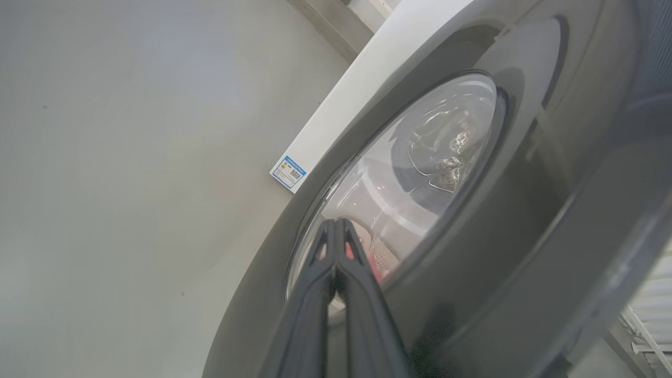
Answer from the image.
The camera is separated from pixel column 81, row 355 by 41.3 centimeters.
